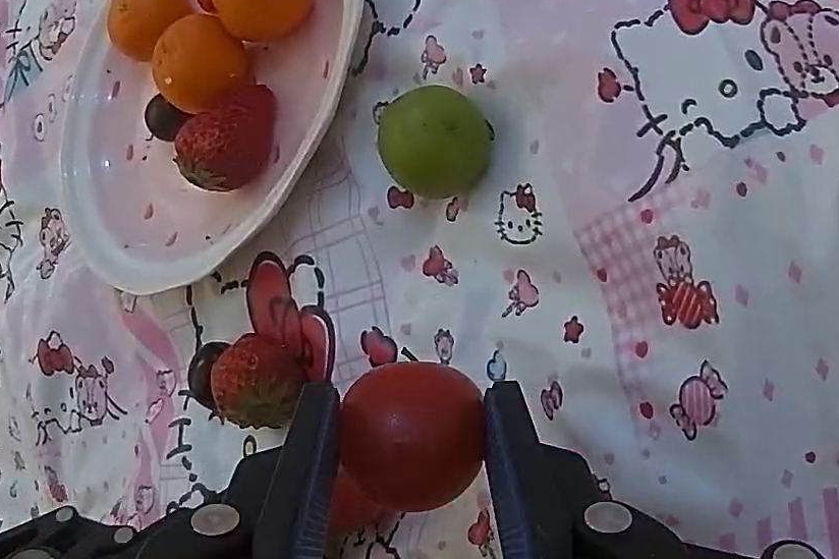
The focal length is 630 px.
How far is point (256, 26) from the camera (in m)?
0.230
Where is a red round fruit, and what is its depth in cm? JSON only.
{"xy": [411, 442], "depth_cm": 11.3}
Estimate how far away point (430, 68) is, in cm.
19.5
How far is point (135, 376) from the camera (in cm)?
26.9
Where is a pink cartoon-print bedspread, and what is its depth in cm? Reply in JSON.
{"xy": [793, 177], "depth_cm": 12.1}
